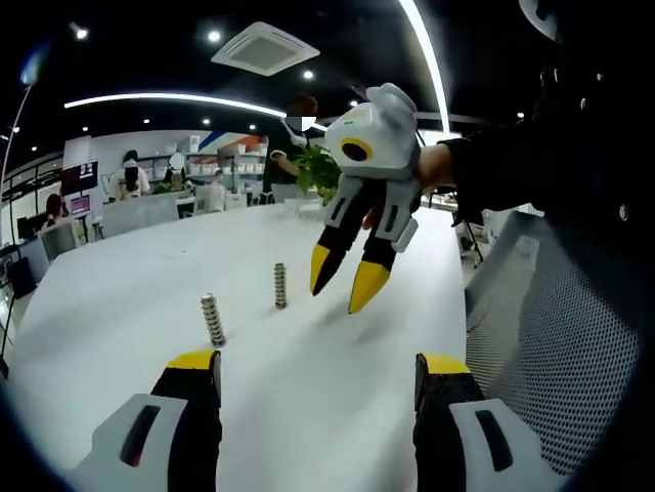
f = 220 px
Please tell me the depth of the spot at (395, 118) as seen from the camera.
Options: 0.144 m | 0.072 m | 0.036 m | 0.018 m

0.144 m

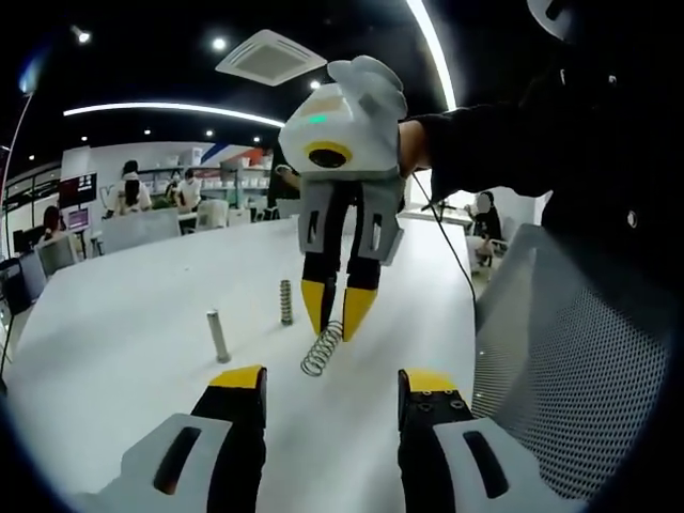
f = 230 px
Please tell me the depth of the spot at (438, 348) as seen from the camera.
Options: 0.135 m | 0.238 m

0.238 m

